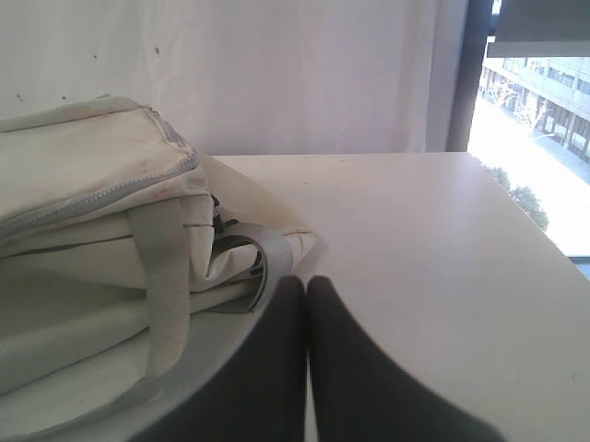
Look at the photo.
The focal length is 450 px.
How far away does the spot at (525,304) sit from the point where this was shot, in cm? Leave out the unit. 42.7
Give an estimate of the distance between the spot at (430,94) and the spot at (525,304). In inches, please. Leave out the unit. 18.7
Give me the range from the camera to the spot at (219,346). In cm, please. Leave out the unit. 37.8
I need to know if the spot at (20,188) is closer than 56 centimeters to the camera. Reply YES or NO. YES
